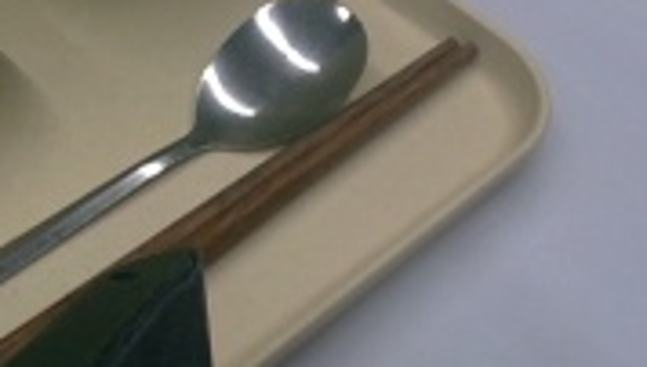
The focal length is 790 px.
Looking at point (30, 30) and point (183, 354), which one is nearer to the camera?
point (183, 354)

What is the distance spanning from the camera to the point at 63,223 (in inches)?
7.27

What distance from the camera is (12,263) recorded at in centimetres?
17.7

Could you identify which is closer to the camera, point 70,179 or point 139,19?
point 70,179

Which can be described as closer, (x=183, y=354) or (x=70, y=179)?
(x=183, y=354)

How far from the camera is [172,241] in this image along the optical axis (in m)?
0.178

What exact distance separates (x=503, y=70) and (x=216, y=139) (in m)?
0.084

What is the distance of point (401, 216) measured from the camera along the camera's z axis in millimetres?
196

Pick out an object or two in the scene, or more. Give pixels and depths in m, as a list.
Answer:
- spoon (278, 59): 0.208 m

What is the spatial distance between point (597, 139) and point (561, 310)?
2.49 inches

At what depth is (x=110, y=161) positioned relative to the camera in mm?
199

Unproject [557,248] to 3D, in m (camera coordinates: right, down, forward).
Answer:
(0.060, 0.017, 0.197)

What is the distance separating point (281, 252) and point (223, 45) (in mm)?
62

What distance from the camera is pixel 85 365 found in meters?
0.072

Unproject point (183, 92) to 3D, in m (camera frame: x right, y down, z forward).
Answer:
(-0.036, -0.023, 0.216)

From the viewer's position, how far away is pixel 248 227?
186 millimetres

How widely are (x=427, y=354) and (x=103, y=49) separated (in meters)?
0.120

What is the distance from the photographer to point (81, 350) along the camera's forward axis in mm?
75
